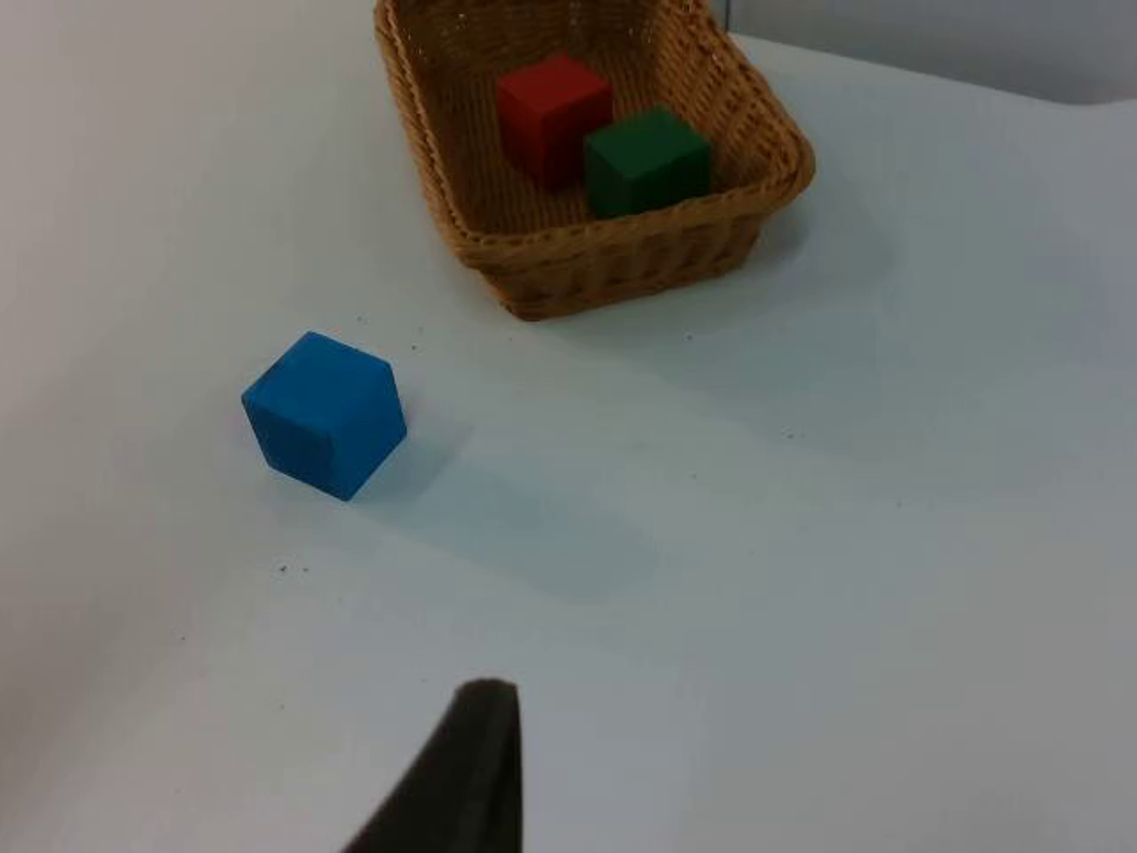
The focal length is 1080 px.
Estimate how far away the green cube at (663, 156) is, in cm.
58.3
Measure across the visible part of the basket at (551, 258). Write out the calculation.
Real span ~ 19.4 cm
Edges: (421, 174), (761, 77)
Span in pixels = sqrt((761 - 421)**2 + (174 - 77)**2) = 354 px
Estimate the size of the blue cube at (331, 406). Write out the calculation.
Real span ~ 7.4 cm
Edges: (276, 469), (375, 357)
Span in pixels = sqrt((375 - 276)**2 + (469 - 357)**2) = 149 px
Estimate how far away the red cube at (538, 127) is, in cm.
59.8
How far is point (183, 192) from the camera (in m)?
0.67
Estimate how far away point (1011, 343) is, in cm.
54.6
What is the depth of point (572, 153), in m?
0.62
